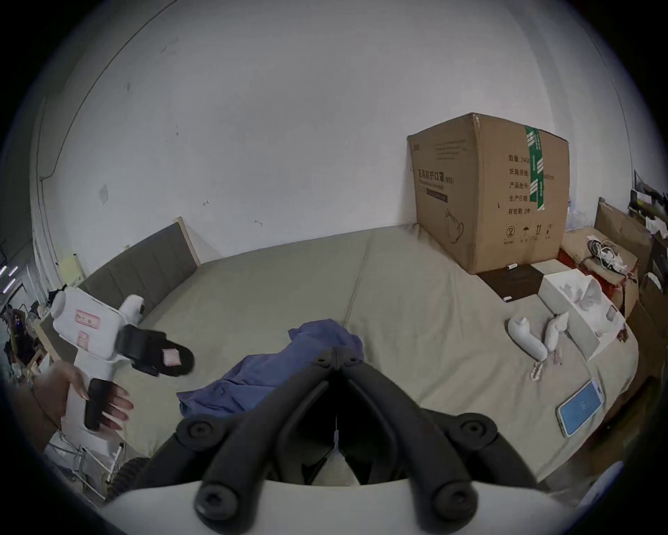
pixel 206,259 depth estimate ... 124 centimetres
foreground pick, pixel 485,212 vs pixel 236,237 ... pixel 485,212
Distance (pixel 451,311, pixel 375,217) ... 77 centimetres
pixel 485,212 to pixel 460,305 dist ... 28 centimetres
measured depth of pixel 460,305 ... 45 centimetres
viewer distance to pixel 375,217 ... 109 centimetres
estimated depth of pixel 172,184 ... 98 centimetres
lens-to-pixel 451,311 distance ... 44 centimetres
